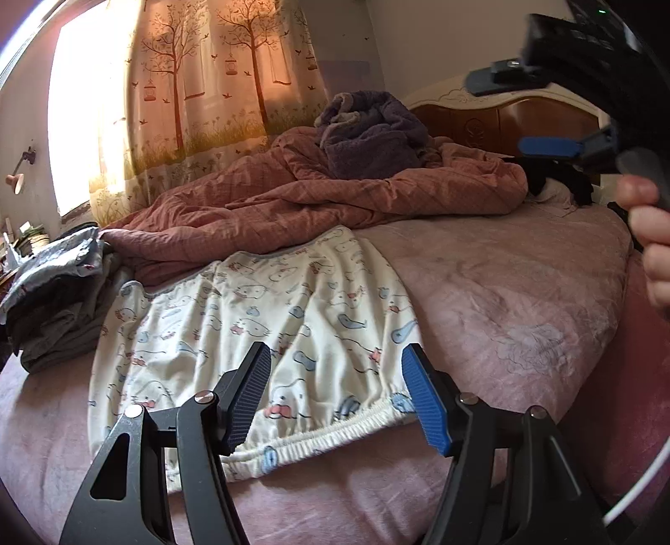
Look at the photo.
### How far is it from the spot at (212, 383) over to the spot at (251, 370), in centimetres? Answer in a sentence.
The vector from the spot at (212, 383) to the spot at (251, 370) has a length of 15 centimetres.

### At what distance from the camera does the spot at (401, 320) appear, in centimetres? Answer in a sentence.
The spot at (401, 320) is at a depth of 23 centimetres.

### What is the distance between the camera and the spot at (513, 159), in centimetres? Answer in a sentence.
From where the picture was taken, the spot at (513, 159) is about 60 centimetres away.

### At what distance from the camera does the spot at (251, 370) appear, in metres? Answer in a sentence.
In this image, the depth of the spot at (251, 370) is roughly 0.09 metres.

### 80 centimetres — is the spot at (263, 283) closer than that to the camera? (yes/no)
yes

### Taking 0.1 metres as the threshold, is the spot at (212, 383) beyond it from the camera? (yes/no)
yes

